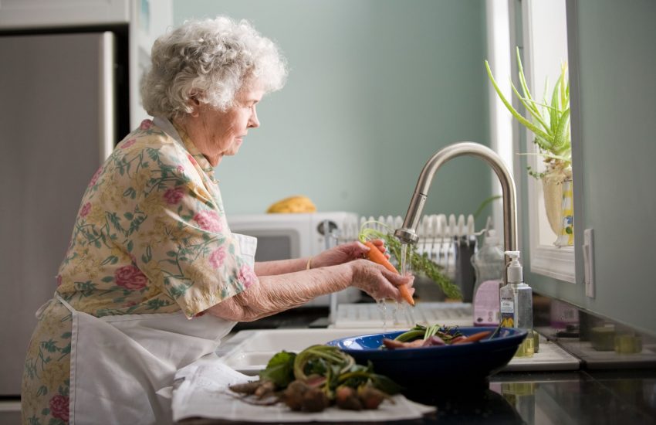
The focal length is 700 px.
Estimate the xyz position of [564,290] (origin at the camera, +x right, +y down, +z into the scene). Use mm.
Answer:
(507, 166, 1503)

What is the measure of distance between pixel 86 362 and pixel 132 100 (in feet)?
4.66

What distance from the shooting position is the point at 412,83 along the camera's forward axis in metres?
3.18

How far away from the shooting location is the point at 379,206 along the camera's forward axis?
10.4ft

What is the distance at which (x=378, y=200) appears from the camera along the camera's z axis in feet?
10.4

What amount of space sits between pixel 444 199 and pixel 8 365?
73.2 inches

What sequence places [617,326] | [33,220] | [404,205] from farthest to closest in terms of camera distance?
[404,205] > [33,220] > [617,326]

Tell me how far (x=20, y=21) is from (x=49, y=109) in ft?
1.16

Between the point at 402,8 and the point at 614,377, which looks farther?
the point at 402,8

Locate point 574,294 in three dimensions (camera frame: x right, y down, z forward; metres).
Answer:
(0.50, 0.16, 1.41)

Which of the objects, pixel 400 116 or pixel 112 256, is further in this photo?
pixel 400 116

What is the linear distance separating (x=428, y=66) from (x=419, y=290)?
3.64 feet

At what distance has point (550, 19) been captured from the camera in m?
1.87

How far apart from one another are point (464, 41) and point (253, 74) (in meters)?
1.99

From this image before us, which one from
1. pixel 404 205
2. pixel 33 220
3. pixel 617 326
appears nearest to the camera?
pixel 617 326

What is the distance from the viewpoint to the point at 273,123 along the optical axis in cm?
327

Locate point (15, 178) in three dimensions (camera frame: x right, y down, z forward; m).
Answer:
(-1.06, -0.12, 2.38)

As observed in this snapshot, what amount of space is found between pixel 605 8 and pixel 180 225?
77 centimetres

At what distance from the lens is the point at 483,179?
3104 mm

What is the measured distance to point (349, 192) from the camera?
3188 mm

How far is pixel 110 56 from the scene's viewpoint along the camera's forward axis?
2.39 meters

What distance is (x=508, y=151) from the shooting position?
2732 mm

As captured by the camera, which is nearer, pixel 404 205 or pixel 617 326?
pixel 617 326
